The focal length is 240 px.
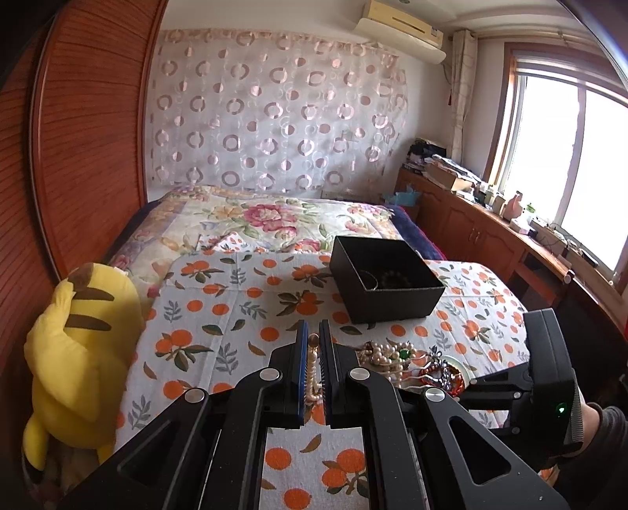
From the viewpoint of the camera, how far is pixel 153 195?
179.2 cm

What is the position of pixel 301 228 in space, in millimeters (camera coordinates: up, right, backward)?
(175, -58, -1103)

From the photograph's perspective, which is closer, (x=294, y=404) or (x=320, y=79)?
(x=294, y=404)

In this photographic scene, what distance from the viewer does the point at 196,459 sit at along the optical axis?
44mm

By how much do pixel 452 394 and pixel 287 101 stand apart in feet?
6.919

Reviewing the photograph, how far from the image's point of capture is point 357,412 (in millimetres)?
65

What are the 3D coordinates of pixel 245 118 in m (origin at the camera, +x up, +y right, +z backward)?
(1.217, -0.559, -1.650)

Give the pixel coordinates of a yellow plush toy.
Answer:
(75, 353)

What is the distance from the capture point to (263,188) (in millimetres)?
2051

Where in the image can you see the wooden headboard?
[83, 157]

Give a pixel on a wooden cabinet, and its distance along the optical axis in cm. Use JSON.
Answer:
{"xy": [483, 230], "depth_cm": 130.1}

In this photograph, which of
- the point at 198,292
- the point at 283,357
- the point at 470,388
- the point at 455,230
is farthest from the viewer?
the point at 455,230

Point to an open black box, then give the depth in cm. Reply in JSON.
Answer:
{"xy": [387, 281], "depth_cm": 36.2}

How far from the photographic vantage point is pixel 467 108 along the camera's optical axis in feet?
5.040

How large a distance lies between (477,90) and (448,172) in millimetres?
1028

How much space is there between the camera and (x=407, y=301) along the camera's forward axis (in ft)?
0.938

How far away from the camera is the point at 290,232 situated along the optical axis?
41.74 inches

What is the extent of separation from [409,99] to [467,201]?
1.192 metres

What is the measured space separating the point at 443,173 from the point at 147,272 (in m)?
2.010

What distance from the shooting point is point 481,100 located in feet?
4.574

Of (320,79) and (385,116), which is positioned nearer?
(320,79)
